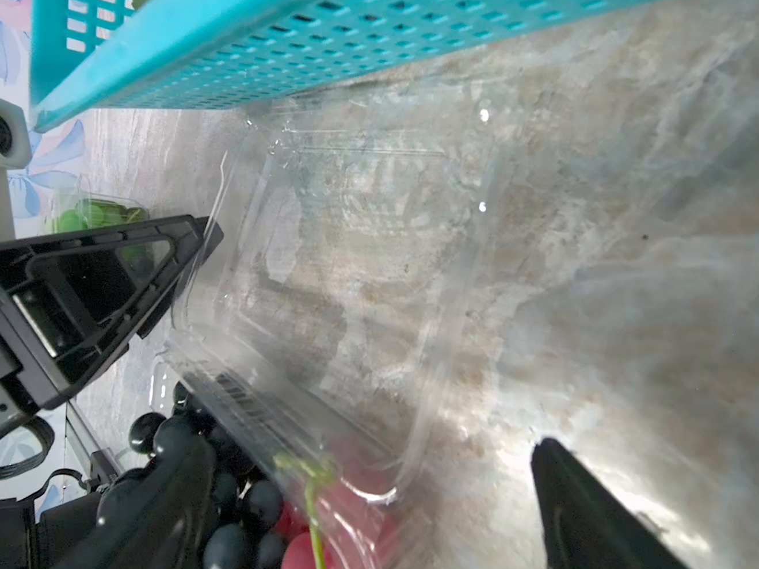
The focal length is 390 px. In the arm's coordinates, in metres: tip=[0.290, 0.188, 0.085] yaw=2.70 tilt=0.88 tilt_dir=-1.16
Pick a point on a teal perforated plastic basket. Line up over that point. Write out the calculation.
Teal perforated plastic basket: pixel (284, 0)
Spot straight below the gripper: (521, 389)
Gap right in the image ≈ 0.001 m
Gap up in the image ≈ 0.093 m
Image right, in the arm's axes = (cos(yaw), sin(yaw)) = (cos(2.70), sin(2.70)) = (-0.904, 0.427)
Image up, in the arm's axes = (-sin(yaw), cos(yaw)) = (-0.427, -0.904)
Move = gap right × image right + gap up × image up = 0.001 × (-0.904, 0.427) + 0.093 × (-0.427, -0.904) = (-0.041, -0.084) m
Target = tip + move = (0.290, 0.188) + (-0.041, -0.084) = (0.249, 0.104) m
Distance to move = √((-0.041)² + (-0.084)²) = 0.093 m
Lined up before moving (within 0.02 m)? 0.093 ≥ 0.02, so no
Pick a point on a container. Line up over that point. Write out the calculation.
Container: pixel (319, 314)
Spot straight below the gripper: (521, 389)
Gap right in the image ≈ -0.122 m
Gap up in the image ≈ 0.017 m
Image right, in the arm's axes = (cos(yaw), sin(yaw)) = (cos(2.70), sin(2.70)) = (-0.904, 0.427)
Image up, in the arm's axes = (-sin(yaw), cos(yaw)) = (-0.427, -0.904)
Move = gap right × image right + gap up × image up = -0.122 × (-0.904, 0.427) + 0.017 × (-0.427, -0.904) = (0.103, -0.067) m
Target = tip + move = (0.290, 0.188) + (0.103, -0.067) = (0.393, 0.121) m
Distance to move = √(0.103² + (-0.067)²) = 0.123 m
Lined up before moving (within 0.02 m)? 0.123 ≥ 0.02, so no
